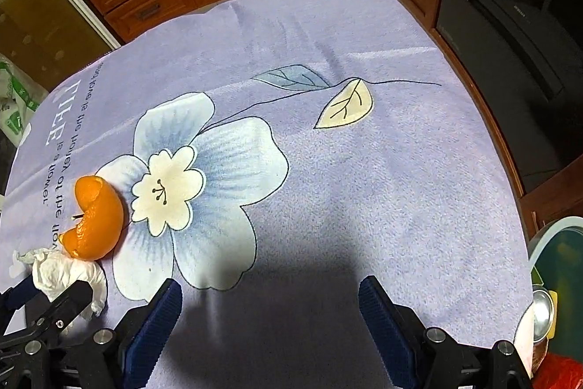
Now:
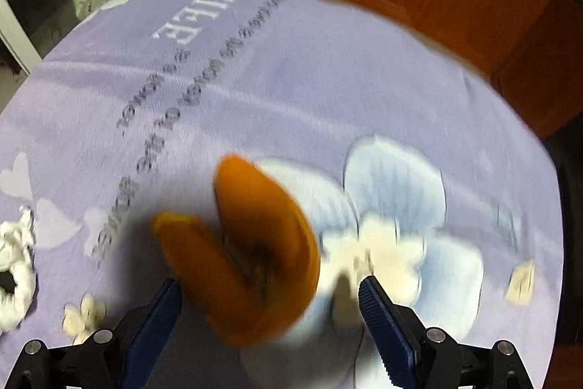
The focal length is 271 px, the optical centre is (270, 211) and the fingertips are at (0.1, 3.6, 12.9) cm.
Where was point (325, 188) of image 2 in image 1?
[125, 162]
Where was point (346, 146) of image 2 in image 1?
[133, 130]
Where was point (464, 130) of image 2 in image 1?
[233, 46]
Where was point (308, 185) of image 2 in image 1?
[117, 167]
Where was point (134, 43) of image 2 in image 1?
[40, 154]
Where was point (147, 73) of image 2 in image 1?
[48, 167]
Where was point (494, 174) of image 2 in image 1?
[272, 53]
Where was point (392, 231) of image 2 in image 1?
[168, 157]
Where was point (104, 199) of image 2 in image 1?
[49, 241]
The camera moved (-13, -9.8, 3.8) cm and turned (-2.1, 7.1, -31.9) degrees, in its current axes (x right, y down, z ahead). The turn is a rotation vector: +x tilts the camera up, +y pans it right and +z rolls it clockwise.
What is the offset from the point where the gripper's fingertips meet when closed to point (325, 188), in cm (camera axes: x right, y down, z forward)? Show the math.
Match in image 1: (125, 162)
Lens distortion: too large to triangulate
Estimated depth ≈ 14.5 cm
Right of the camera = (x - centre x) × depth / focal length = (325 - 270) × 14.5 / 271 = 2.9 cm
Down from the camera = (y - centre y) × depth / focal length = (188 - 211) × 14.5 / 271 = -1.2 cm
Offset = (right, down, depth) - fingertips = (2.9, -1.2, 14.5) - (0.1, 3.6, 12.9) = (2.8, -4.8, 1.6) cm
Between the fingers? no
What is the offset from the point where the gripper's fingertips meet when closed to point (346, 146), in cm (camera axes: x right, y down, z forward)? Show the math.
Match in image 1: (133, 130)
Lens distortion: too large to triangulate
Estimated depth ≈ 15.4 cm
Right of the camera ≈ 4.5 cm
Down from the camera ≈ -3.9 cm
Offset = (right, down, depth) - fingertips = (4.5, -3.9, 15.4) - (0.1, 3.6, 12.9) = (4.4, -7.5, 2.5) cm
Between the fingers? no
